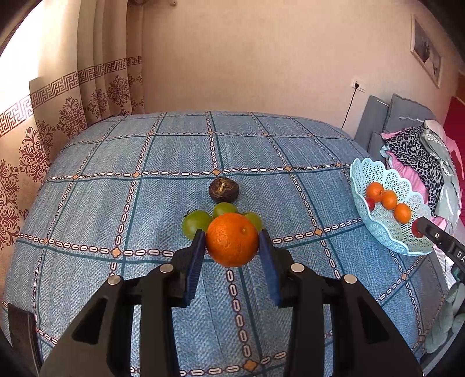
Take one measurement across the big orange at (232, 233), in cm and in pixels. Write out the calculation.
Actual size: about 3.7 cm
Edges: (232, 212), (232, 266)
Size in pixels = 266 - 212 = 54 px
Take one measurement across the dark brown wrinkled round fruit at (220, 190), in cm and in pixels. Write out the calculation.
Actual size: about 3.9 cm
Edges: (208, 190), (238, 190)
Size in pixels = 238 - 208 = 30 px
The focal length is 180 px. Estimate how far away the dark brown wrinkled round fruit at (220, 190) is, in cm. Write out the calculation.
Depth = focal length * actual size / size in pixels = 180 * 3.9 / 30 = 23.4 cm
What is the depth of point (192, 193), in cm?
24.2
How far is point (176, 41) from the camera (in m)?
0.712
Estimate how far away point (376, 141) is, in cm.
106.0
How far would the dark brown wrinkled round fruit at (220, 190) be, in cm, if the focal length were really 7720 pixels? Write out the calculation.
Depth = focal length * actual size / size in pixels = 7720 * 3.9 / 30 = 1003.6 cm
